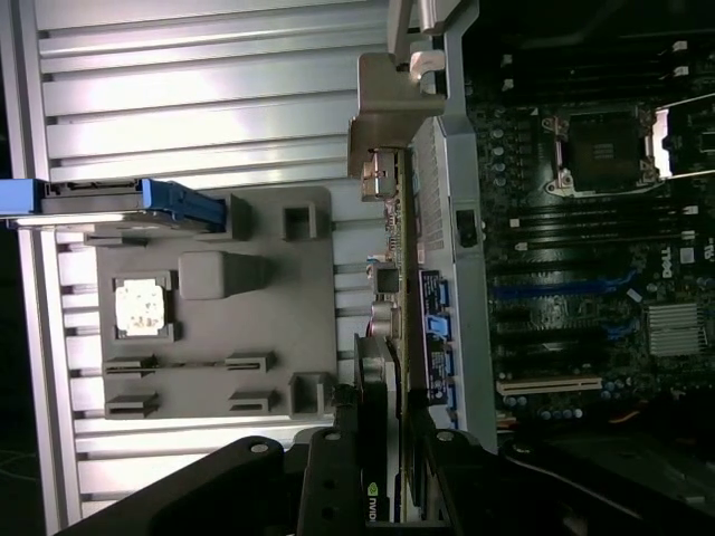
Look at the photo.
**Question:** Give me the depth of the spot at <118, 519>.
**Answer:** 2.9 inches

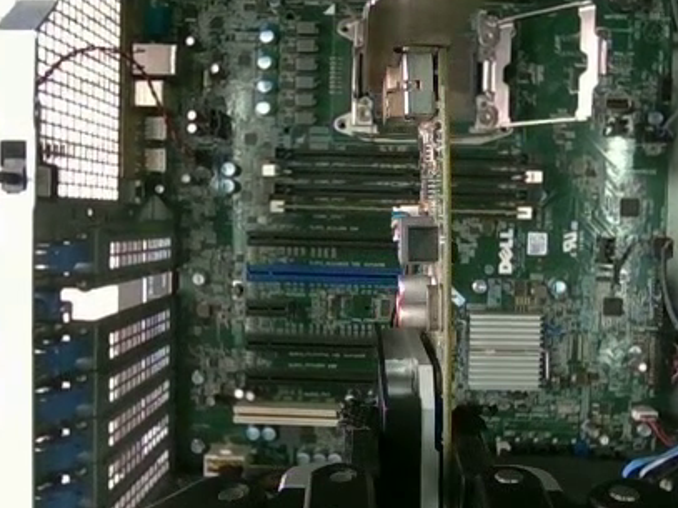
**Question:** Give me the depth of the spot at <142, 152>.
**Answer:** 14.8 inches

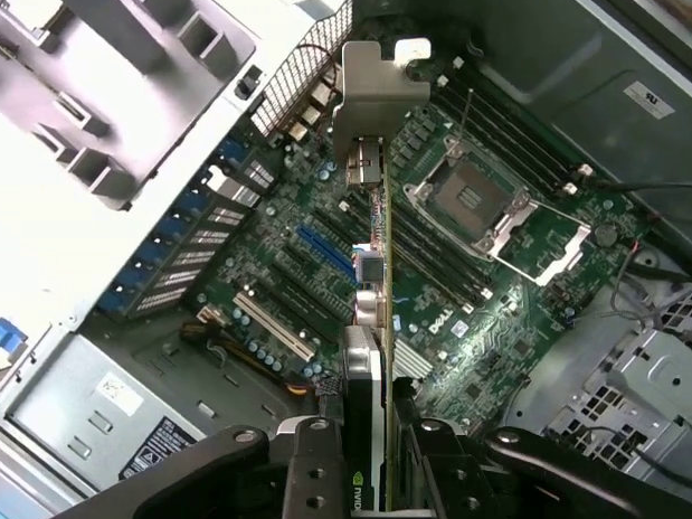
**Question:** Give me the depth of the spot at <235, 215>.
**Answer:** 14.1 inches

